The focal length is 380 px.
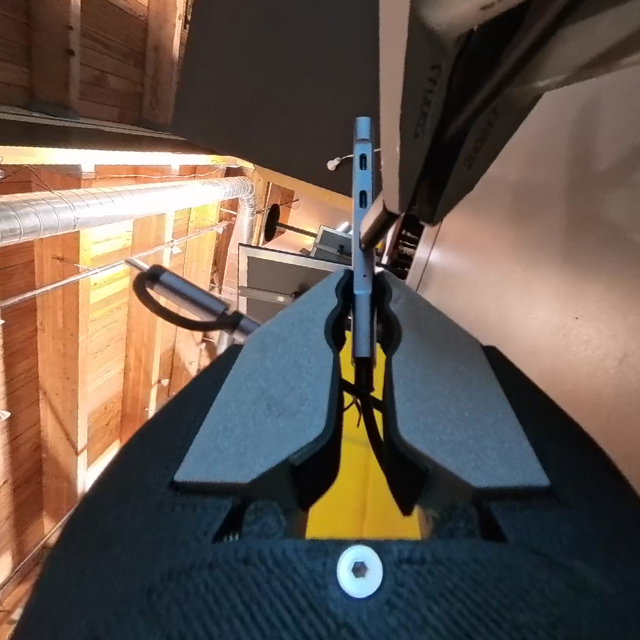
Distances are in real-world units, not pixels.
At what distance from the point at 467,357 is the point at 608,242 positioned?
0.101 meters

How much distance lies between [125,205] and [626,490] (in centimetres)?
336.4

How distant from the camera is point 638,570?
0.161ft

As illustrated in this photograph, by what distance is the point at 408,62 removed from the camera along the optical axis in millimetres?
78

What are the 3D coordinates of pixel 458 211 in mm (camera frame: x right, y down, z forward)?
(172, -132, 434)

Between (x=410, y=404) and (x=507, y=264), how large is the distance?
195 mm

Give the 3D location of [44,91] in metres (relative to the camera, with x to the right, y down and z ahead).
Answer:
(-1.896, -1.621, 2.880)

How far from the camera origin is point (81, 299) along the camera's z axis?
3507 millimetres

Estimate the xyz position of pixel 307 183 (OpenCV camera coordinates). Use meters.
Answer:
(-0.009, -0.159, 0.434)

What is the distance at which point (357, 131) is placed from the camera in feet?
0.502

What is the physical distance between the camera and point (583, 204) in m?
0.160

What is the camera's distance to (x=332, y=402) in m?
0.080

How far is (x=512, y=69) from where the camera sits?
0.259 feet

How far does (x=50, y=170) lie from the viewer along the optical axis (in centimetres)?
308.1

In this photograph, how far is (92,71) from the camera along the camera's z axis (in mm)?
3305
